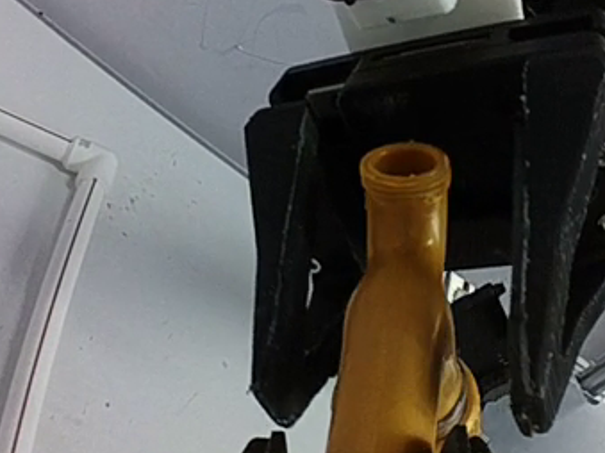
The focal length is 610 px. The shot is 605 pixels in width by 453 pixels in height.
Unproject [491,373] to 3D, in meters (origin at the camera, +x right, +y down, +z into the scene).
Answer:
(0.152, 0.124, 0.474)

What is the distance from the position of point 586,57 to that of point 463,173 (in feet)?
0.163

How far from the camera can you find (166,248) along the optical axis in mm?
570

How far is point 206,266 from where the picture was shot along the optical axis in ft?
1.908

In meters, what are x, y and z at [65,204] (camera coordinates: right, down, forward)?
(-0.220, -0.016, 0.536)

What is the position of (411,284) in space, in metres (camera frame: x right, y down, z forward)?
(0.021, 0.011, 0.115)

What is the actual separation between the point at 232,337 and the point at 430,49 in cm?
43.0

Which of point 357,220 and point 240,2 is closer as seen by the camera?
point 357,220

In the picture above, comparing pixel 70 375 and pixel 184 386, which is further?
pixel 184 386

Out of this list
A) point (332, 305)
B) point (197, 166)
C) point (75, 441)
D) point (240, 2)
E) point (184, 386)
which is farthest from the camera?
point (197, 166)

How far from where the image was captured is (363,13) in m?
0.155

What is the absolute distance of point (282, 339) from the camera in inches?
5.10

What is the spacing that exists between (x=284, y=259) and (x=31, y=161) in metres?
0.487

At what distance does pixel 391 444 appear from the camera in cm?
9.0

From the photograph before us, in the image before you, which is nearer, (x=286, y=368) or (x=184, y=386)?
(x=286, y=368)

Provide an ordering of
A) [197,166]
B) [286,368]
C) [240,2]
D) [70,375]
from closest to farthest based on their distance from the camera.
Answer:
1. [286,368]
2. [70,375]
3. [240,2]
4. [197,166]

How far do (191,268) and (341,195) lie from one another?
1.394ft

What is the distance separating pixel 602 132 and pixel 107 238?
487mm

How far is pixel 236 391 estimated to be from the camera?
0.510m

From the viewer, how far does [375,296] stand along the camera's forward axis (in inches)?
4.48

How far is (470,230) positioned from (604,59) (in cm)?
6.6

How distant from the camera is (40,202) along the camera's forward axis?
1.713 feet

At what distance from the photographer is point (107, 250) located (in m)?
0.533
